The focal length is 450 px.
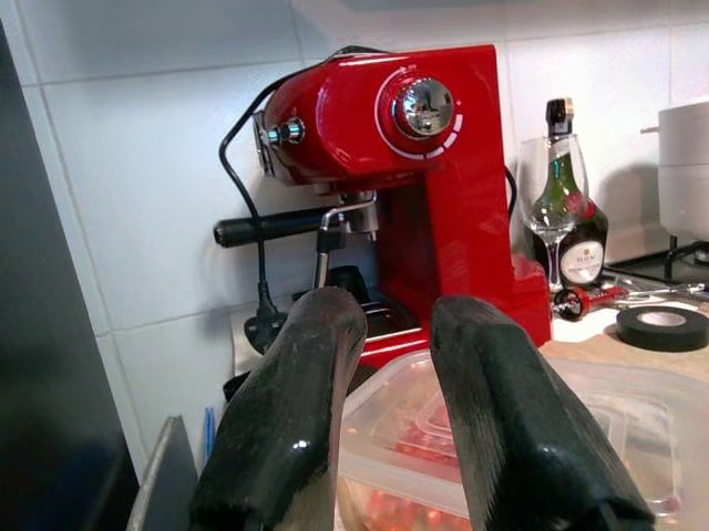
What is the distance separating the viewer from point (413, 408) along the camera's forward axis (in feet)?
0.855

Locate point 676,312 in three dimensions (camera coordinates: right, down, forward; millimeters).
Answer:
(309, 47, 432)

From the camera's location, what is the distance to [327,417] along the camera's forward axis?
0.199ft

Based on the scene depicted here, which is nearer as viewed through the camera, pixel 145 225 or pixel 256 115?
pixel 256 115

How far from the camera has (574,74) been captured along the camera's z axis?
66.0 centimetres

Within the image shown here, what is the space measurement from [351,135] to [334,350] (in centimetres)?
31.9

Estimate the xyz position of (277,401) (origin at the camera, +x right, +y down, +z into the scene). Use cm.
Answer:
(-1.1, 1.9, 6.1)

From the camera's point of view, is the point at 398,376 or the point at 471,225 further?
the point at 471,225

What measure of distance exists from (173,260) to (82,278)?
101mm

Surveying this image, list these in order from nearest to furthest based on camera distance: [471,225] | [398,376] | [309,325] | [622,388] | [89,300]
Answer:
[309,325], [622,388], [398,376], [471,225], [89,300]

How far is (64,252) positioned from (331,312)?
0.443 m

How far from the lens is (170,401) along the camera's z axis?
1.862ft

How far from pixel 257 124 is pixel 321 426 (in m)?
0.406

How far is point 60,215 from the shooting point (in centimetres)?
50.6

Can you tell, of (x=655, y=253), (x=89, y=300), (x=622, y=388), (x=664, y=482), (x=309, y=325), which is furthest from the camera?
(x=655, y=253)

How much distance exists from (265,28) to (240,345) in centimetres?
39.0

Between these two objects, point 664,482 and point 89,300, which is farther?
point 89,300

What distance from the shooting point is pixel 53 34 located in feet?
1.581

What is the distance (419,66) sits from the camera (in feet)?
1.209

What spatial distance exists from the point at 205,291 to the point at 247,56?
29.0cm

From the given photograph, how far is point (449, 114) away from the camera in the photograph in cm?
36.9

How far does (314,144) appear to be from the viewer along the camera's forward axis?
368 mm

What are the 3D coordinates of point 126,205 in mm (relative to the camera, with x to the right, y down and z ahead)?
(-270, -69, 524)
